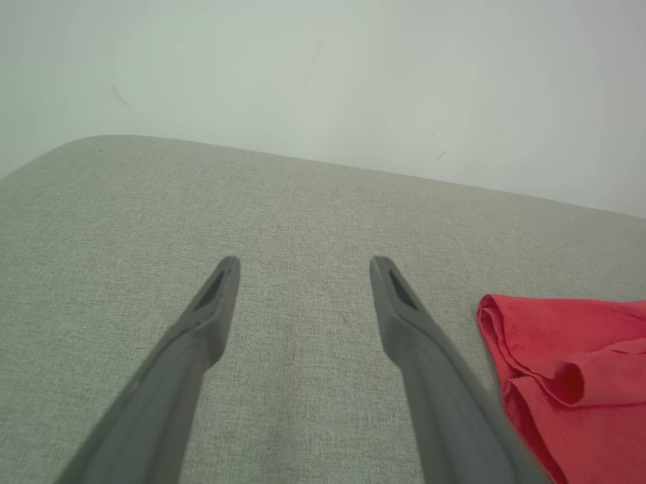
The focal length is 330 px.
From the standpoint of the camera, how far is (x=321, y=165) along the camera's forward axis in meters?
0.441

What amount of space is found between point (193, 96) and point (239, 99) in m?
0.074

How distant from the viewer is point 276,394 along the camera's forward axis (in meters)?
0.186

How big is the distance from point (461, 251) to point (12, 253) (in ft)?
1.224

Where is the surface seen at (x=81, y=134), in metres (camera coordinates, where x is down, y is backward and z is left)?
(-0.186, -0.526, 0.419)

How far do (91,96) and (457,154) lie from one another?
637mm

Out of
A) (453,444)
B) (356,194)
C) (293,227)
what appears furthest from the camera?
(356,194)

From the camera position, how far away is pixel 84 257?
0.231 meters

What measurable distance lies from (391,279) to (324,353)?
0.129m

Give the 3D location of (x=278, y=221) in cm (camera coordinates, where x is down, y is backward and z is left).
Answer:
(-1.9, -30.0, 4.1)

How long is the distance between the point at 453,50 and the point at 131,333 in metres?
0.568

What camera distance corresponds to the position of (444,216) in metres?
0.366

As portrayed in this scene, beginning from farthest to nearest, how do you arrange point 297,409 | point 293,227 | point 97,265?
1. point 293,227
2. point 97,265
3. point 297,409

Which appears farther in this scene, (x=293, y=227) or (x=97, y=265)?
(x=293, y=227)

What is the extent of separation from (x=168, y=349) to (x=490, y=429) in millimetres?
64

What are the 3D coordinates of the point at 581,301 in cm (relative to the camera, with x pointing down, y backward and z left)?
(4.7, -27.0, -20.4)

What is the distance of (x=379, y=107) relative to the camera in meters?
0.548

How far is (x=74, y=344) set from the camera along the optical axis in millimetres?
182

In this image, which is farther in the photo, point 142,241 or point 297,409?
point 142,241

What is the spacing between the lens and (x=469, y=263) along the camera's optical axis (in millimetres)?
302

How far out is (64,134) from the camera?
52.3 cm

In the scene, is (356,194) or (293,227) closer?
(293,227)

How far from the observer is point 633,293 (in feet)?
1.065
